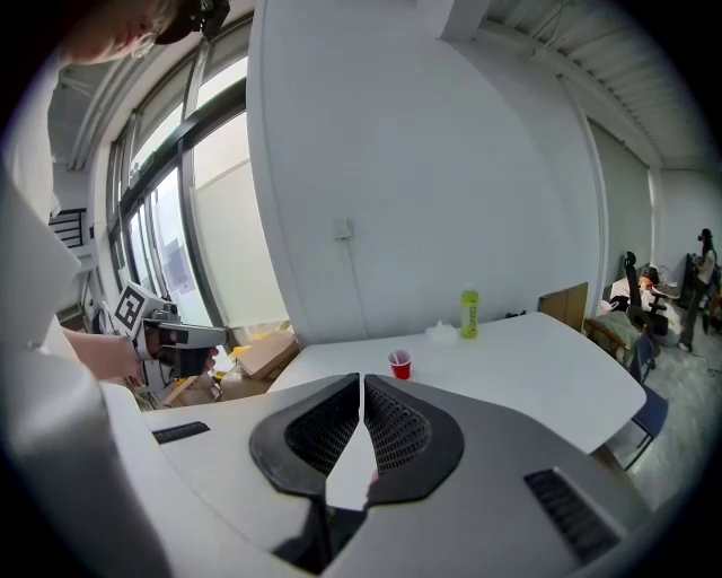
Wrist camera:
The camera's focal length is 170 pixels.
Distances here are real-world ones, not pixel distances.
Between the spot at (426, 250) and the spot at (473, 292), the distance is 275 millimeters.
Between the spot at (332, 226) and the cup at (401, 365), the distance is 600 millimeters.
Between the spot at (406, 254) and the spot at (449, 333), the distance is 369 millimeters.
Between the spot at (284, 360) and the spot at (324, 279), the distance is 412 millimeters.
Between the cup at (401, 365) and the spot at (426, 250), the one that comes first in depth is the cup at (401, 365).
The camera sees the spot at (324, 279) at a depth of 767 millimeters.
